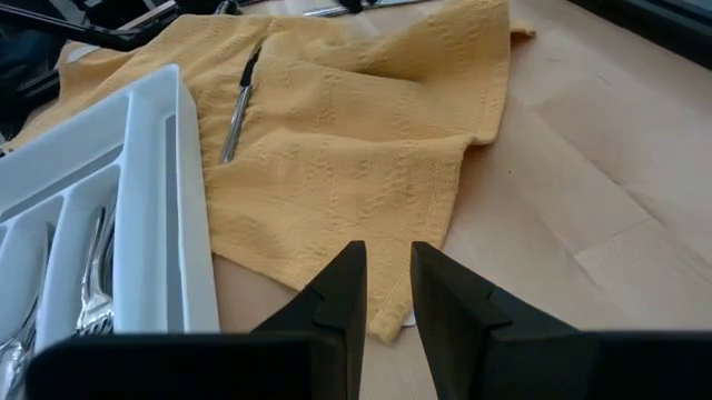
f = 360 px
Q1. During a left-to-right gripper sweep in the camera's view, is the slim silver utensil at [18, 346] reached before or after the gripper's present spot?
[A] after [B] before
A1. [B] before

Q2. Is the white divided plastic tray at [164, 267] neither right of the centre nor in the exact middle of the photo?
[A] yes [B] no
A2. [A] yes

